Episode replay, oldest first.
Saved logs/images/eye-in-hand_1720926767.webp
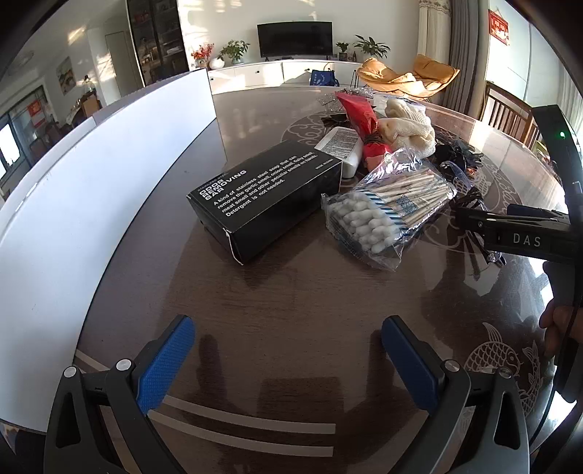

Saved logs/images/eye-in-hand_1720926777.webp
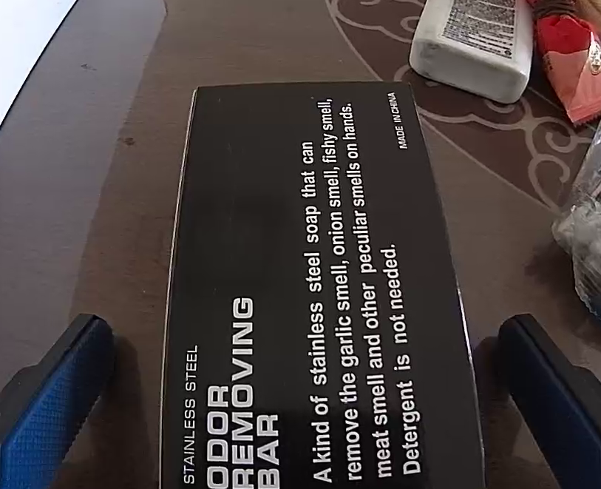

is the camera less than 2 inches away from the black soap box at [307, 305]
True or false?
False

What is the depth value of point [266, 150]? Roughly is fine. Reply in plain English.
In camera coordinates, point [266, 150] has a depth of 4 inches.

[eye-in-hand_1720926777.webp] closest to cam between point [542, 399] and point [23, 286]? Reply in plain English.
Looking at point [542, 399] and point [23, 286], the camera sits closer to point [542, 399].

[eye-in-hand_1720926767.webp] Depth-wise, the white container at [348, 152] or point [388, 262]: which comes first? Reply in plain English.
Of point [388, 262] and the white container at [348, 152], the one nearer the lens is point [388, 262].

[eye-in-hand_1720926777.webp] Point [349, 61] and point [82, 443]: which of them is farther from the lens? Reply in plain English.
Of point [349, 61] and point [82, 443], the one with the larger depth is point [349, 61].

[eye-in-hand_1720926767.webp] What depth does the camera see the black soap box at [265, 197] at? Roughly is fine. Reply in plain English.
Measured from the camera, the black soap box at [265, 197] is 5 inches away.

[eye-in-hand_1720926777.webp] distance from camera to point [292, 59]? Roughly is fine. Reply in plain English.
The distance between the lens and point [292, 59] is 6 inches.

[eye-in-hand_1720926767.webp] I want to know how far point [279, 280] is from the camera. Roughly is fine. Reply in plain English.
The range from the camera to point [279, 280] is 5 inches.

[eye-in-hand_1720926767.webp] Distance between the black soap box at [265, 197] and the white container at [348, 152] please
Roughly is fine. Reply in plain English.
A string stretched from the black soap box at [265, 197] to the white container at [348, 152] would measure 4 inches.

